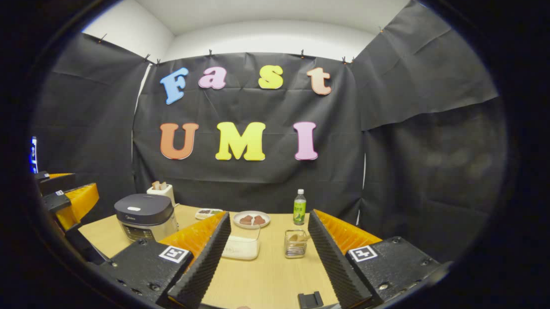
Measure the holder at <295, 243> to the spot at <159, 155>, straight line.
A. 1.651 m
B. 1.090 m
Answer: B
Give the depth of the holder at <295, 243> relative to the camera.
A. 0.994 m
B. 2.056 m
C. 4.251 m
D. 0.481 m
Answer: D
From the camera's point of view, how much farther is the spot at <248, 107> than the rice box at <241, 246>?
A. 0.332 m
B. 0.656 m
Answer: B
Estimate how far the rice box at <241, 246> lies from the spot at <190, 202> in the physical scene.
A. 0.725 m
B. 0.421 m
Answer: A
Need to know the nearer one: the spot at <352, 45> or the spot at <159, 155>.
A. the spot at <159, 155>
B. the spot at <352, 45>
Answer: A
